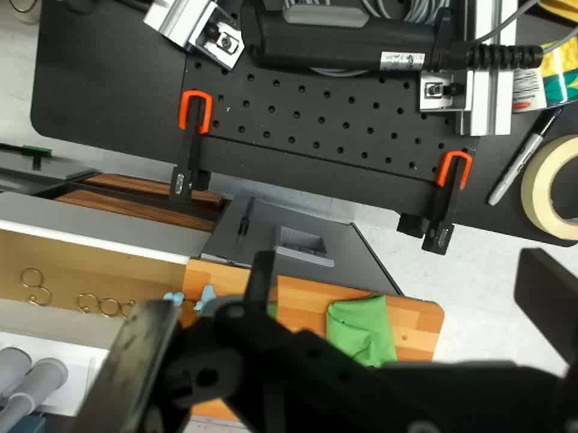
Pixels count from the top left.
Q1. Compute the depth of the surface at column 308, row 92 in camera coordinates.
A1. about 19.8 inches

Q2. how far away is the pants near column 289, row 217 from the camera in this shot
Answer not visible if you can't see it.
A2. not visible

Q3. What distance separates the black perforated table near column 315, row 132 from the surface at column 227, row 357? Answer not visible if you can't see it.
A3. about 17.2 inches

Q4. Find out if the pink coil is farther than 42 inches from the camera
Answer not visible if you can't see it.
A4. not visible

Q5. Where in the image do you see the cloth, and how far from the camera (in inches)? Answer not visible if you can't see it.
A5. column 357, row 325, 25.8 inches

